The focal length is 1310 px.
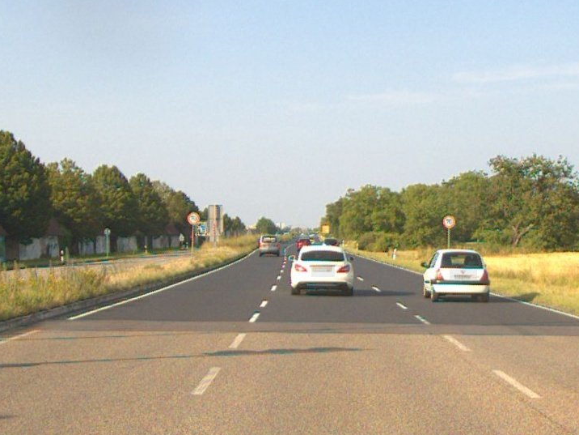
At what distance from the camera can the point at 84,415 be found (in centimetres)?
1191

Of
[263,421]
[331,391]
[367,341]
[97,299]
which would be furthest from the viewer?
[97,299]

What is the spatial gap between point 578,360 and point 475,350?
194 cm

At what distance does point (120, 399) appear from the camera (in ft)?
43.2

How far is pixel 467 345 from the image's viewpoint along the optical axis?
67.0 ft

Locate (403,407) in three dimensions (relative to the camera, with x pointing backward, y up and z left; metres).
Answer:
(-12.71, -1.77, -1.11)

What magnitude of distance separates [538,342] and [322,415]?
10.0 metres

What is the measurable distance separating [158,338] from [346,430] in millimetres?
10676

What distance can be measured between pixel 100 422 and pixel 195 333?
10885 mm

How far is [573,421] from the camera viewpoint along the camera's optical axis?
11.7 meters

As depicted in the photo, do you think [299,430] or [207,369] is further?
[207,369]

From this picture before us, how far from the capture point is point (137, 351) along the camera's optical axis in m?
18.8

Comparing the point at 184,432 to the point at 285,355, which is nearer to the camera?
the point at 184,432

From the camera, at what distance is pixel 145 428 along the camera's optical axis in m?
11.1

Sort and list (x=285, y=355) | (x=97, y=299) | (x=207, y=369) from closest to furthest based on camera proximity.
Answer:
1. (x=207, y=369)
2. (x=285, y=355)
3. (x=97, y=299)

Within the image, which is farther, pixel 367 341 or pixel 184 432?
pixel 367 341

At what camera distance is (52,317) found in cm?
2673

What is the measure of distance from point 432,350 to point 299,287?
60.6 ft

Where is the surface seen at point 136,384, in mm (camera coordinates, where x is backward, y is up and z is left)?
(-14538, -1767, 1701)

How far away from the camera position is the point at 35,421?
11.6 metres

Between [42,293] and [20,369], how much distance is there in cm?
1221

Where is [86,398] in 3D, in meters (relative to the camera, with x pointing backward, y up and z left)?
(-13.09, -1.72, 2.02)

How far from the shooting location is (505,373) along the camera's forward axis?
16222mm
